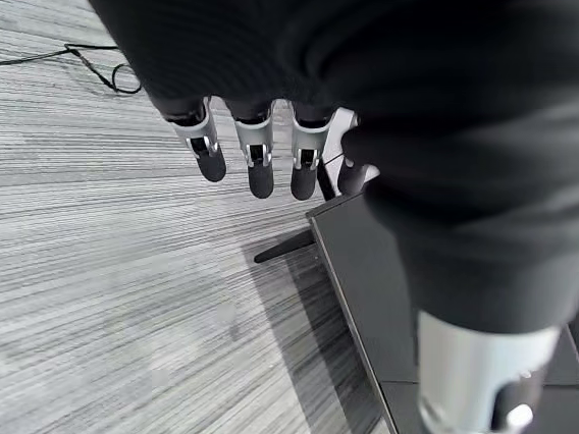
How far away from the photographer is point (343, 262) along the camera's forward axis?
0.633 m

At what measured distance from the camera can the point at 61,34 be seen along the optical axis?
67.7cm

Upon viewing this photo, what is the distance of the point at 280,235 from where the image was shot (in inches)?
36.68

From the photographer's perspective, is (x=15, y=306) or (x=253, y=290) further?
(x=253, y=290)

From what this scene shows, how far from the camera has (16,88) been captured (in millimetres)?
585

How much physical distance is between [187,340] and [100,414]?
0.181m

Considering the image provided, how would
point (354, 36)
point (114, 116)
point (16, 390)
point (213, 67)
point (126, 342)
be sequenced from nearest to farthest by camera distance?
1. point (354, 36)
2. point (213, 67)
3. point (16, 390)
4. point (126, 342)
5. point (114, 116)

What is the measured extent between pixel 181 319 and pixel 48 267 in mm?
247

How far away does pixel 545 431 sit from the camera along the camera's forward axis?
0.443m

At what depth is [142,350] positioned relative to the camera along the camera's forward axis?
22.22 inches

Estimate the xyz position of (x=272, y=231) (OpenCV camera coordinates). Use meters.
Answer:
(-0.051, 0.045, 0.912)

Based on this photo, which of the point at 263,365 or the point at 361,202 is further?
the point at 263,365

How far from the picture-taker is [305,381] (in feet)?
2.645

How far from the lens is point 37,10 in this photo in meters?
0.658

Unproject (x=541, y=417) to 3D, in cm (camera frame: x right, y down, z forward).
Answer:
(37.1, 29.5, 44.5)

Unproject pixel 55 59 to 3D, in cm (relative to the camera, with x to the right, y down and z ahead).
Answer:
(-46.3, -30.9, 65.2)

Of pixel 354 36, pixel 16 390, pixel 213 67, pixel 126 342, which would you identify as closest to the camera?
pixel 354 36

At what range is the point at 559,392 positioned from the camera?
1.407 ft

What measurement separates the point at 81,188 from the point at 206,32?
64.6 cm

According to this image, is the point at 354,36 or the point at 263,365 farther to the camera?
the point at 263,365

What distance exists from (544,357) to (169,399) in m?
0.651

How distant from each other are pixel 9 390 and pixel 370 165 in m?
0.607

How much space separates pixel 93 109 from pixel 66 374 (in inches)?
19.81
